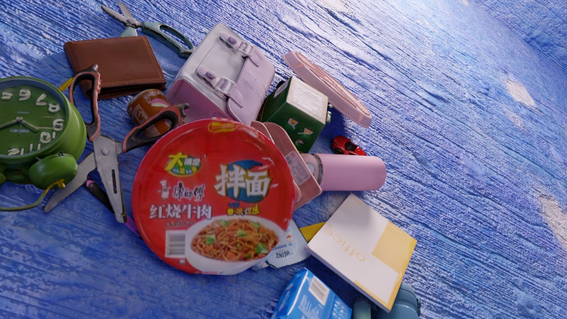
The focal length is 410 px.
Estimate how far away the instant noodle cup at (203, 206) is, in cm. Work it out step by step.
Opposite edges: (131, 196), (295, 196)
True span parallel to the image plane ≈ 20.6 cm
Apparent span = 295 − 131 = 164 px
Distance = focal length × true span / apparent span = 410 × 20.6 / 164 = 51.5 cm
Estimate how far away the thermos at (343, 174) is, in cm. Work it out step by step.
Opposite edges: (310, 171), (386, 171)
True span parallel to the image plane ≈ 13.3 cm
Apparent span = 386 − 310 = 76 px
Distance = focal length × true span / apparent span = 410 × 13.3 / 76 = 71.8 cm
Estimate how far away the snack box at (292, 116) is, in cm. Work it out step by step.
Opposite edges: (268, 95), (321, 132)
True span parallel to the image plane ≈ 11.3 cm
Apparent span = √((321 − 268)² + (132 − 95)²) = 65 px
Distance = focal length × true span / apparent span = 410 × 11.3 / 65 = 71.3 cm
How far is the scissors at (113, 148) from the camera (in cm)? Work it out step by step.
Opposite edges: (100, 78), (43, 209)
True span parallel to the image plane ≈ 17.8 cm
Apparent span = √((100 − 43)² + (209 − 78)²) = 143 px
Distance = focal length × true span / apparent span = 410 × 17.8 / 143 = 51.0 cm
